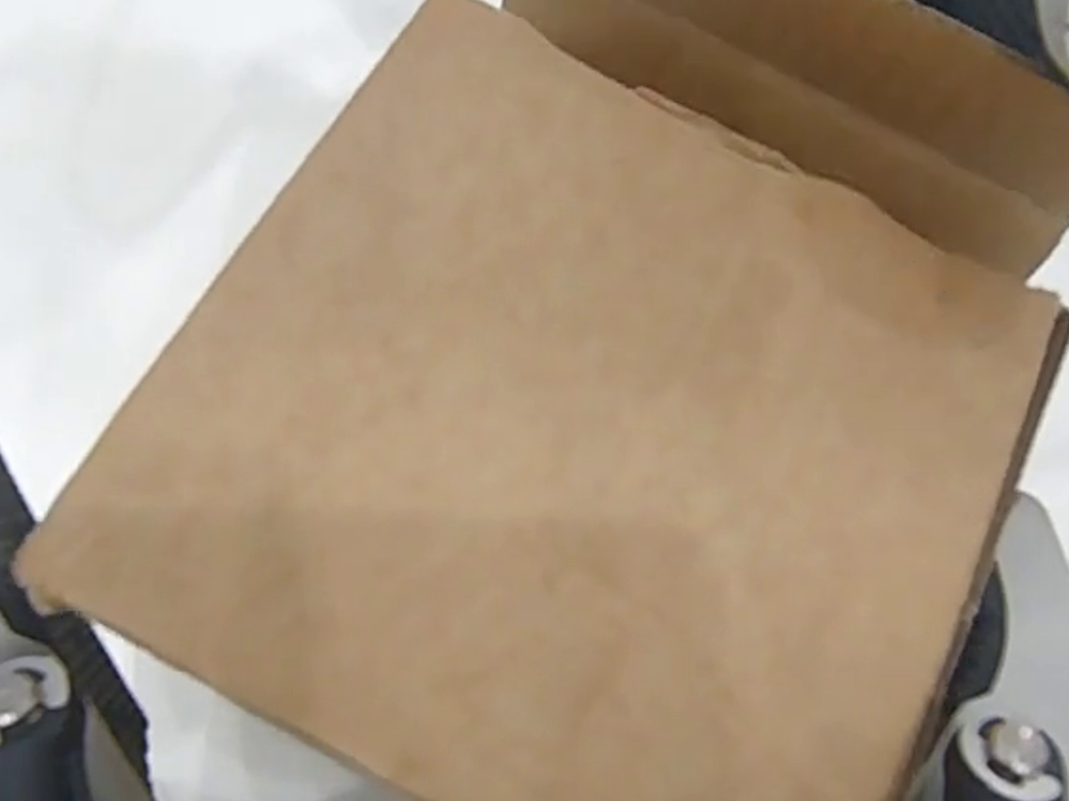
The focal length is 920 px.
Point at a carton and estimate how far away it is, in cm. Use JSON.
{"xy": [584, 527], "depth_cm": 8.6}
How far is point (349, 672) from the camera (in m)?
0.079
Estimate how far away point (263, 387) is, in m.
0.087
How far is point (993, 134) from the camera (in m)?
0.094
